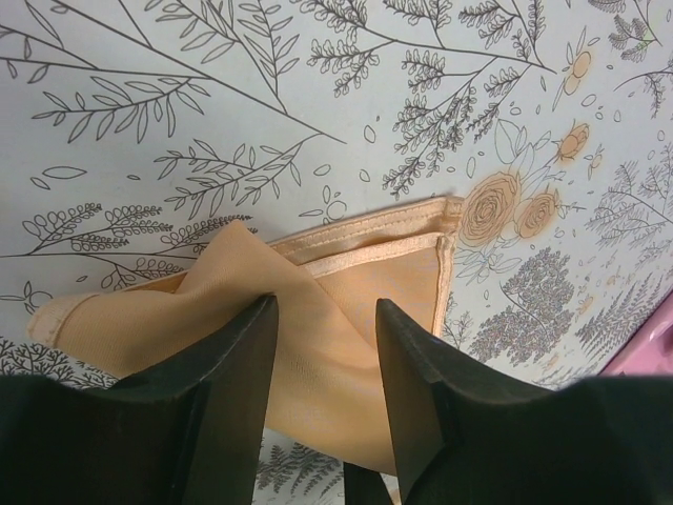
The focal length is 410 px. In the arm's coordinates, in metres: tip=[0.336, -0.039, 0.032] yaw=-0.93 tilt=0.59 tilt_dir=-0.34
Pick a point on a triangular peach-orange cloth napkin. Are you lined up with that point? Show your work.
Triangular peach-orange cloth napkin: pixel (328, 274)
Spot straight below the gripper: (313, 293)
Gap right in the picture ≈ 0.011 m
Gap up in the picture ≈ 0.001 m
Picture right, in the arm's axes = (cos(yaw), sin(yaw)) = (cos(-0.93), sin(-0.93)) = (0.598, -0.802)
Picture up, in the arm's axes = (-sin(yaw), cos(yaw)) = (0.802, 0.598)
Move = gap right · picture right + gap up · picture up = 0.011 · (0.598, -0.802) + 0.001 · (0.802, 0.598) = (0.007, -0.008) m
New position = tip + move = (0.336, -0.039) + (0.007, -0.008) = (0.343, -0.047) m
Length of the move = √(0.007² + (-0.008)²) = 0.011 m
Lined up (within 0.02 m)? 0.011 < 0.02, so yes
